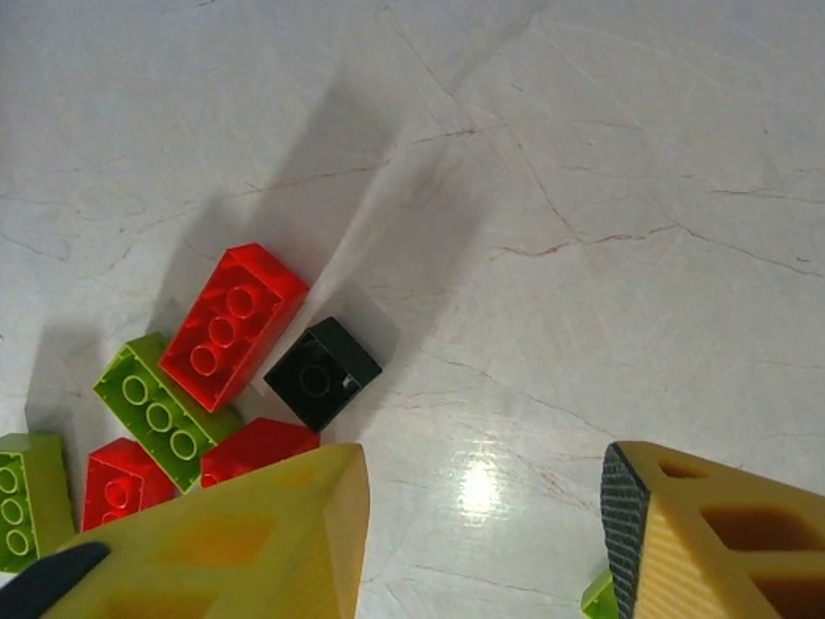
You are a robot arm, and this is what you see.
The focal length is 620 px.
If someone blew on the green lego at (156, 399) from the side facing away from the middle of the photo, which way would it drift in the image, right or left? right
If a laser pointer's dot moved from the black lego at (323, 370) to the green lego at (156, 399) on a screen displaying this picture, would it travel left or right? left
Where would you grab the red lego at (232, 323), its right or left side, to pull it in toward the middle of the image? right
After spinning the image half a turn, is the red lego at (232, 323) on the left-hand side? no
